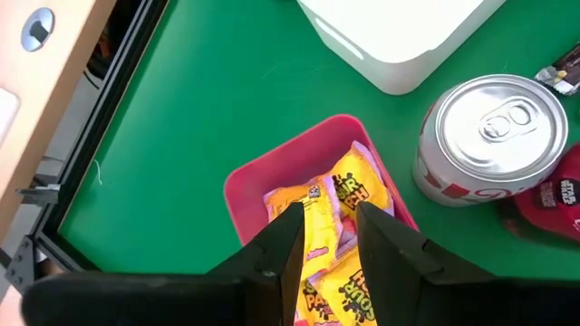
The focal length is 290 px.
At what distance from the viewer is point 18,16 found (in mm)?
518

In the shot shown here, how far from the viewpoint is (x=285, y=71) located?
330mm

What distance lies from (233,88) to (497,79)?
270mm

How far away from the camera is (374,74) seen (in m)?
0.252

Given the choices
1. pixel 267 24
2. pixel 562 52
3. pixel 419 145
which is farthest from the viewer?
pixel 267 24

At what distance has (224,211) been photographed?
1.060ft

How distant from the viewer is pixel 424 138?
167 millimetres

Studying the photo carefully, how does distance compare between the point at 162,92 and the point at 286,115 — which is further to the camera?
the point at 162,92

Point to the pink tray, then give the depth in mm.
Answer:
[271,172], 257 mm

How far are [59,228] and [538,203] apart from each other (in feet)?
1.718

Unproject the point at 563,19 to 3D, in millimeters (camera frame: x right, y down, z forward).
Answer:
(233, -126, 251)

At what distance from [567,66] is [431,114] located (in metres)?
0.167

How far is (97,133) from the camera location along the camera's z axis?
1.344 ft

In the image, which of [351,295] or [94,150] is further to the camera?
[94,150]

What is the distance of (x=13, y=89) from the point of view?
48.4 cm

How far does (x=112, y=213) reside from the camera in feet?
1.233

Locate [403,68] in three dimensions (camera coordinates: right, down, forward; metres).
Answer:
(0.081, -0.071, 0.214)

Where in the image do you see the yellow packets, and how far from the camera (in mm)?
(349, 196), 242 mm

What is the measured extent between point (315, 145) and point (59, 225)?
15.54 inches
